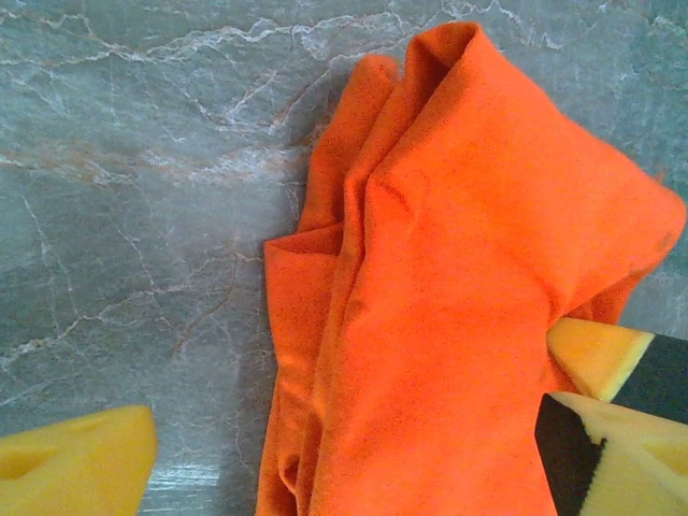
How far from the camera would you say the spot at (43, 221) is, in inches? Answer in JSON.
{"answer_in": 4.3}
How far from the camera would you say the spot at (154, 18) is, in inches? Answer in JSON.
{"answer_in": 4.5}
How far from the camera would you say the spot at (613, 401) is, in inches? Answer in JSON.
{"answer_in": 6.7}
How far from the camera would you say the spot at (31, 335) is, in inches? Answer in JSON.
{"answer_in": 4.4}
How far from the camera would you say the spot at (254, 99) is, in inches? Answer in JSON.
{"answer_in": 5.1}
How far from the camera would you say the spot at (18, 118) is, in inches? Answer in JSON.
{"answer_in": 4.1}
